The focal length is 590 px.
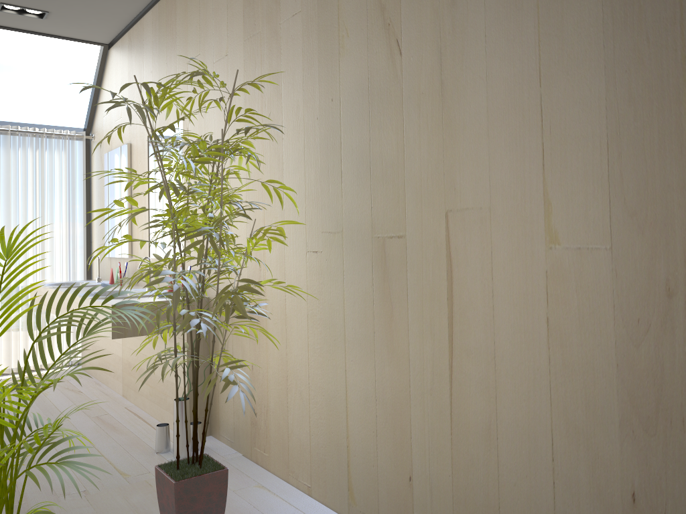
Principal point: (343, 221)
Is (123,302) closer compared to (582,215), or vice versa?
(582,215)

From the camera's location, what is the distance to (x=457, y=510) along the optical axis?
1.85 m

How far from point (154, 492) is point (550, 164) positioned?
2155mm

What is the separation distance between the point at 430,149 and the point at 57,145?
14.2ft

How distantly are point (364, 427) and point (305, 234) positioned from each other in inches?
32.5

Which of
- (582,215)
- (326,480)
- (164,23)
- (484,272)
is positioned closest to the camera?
(582,215)

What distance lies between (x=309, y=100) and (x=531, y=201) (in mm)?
1198

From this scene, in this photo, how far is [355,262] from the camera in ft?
7.43

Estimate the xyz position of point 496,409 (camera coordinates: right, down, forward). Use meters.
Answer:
(0.45, 0.55, 1.72)

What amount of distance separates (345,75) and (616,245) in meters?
1.26

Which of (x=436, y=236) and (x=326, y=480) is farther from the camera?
(x=326, y=480)

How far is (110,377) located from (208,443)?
163 cm

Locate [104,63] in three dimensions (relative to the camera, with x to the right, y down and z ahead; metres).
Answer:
(-2.03, -1.35, 5.05)

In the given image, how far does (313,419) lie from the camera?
249 centimetres

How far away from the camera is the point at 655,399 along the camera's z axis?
1.36 metres

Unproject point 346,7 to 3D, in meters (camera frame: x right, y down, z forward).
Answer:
(0.01, -0.84, 2.31)

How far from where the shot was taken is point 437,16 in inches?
75.5

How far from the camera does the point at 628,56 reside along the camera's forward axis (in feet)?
4.63

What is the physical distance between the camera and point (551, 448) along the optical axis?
62.1 inches

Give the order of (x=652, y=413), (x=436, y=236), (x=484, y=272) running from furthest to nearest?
(x=436, y=236) > (x=484, y=272) > (x=652, y=413)

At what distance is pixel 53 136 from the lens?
5.16m

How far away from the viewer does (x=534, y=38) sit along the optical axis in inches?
63.8

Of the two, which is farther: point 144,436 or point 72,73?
point 72,73
